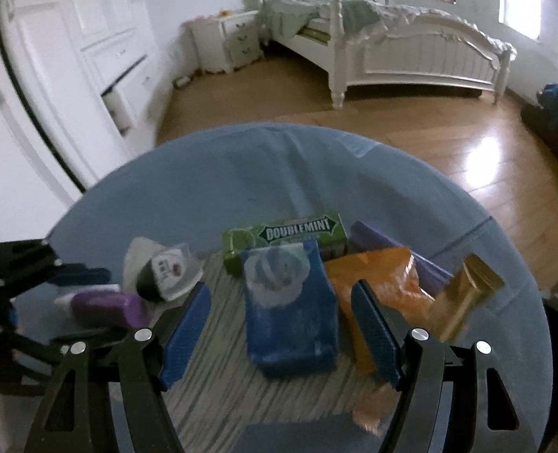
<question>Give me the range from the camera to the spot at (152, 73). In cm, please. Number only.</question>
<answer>112.9</answer>
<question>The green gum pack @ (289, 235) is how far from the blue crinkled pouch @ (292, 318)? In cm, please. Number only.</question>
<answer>5.6</answer>
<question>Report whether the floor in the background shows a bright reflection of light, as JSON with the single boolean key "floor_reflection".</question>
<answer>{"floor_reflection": true}</answer>
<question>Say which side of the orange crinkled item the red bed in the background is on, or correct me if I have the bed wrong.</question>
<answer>The bed in the background is white, not red.</answer>
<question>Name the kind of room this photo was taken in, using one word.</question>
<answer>Bedroom</answer>
